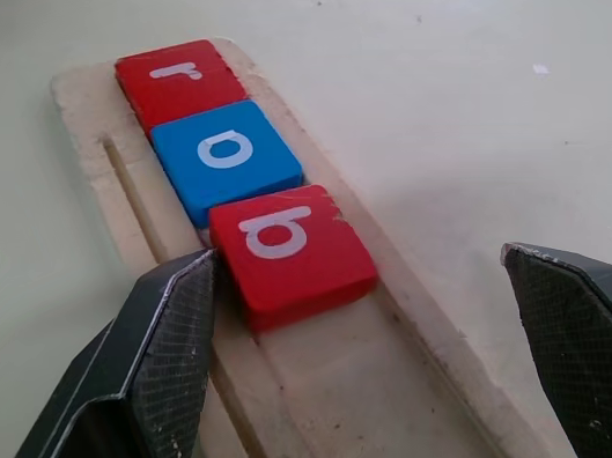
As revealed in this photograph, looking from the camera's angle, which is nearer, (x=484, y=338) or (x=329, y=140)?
(x=484, y=338)

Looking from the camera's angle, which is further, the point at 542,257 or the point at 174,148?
the point at 174,148

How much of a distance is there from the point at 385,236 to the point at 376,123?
1.89 inches

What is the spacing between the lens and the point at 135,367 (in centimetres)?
6.0

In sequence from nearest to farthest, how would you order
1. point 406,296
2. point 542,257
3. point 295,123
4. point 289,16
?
point 542,257, point 406,296, point 295,123, point 289,16

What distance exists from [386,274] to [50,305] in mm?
79

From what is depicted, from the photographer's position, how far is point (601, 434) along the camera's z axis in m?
0.07

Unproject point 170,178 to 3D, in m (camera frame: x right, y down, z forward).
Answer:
(-0.035, -0.013, 0.118)

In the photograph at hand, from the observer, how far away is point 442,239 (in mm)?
124

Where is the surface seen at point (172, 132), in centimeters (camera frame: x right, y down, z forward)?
(-3.6, -2.6, 12.4)

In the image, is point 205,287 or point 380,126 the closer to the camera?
point 205,287

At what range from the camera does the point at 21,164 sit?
0.12 metres

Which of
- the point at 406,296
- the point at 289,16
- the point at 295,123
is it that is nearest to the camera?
the point at 406,296

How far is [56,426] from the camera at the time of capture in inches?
2.12

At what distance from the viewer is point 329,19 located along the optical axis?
18.4 cm

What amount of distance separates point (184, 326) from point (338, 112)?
0.10 metres

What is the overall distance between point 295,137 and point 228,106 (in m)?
0.02

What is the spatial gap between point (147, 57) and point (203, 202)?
0.196 feet

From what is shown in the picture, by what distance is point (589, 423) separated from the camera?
7.1 centimetres

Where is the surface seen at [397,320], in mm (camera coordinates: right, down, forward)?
(21, 21, 105)

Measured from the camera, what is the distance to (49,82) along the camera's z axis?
0.477 feet

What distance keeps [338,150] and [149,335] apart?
0.09 m

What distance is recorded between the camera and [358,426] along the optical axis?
9.0 cm
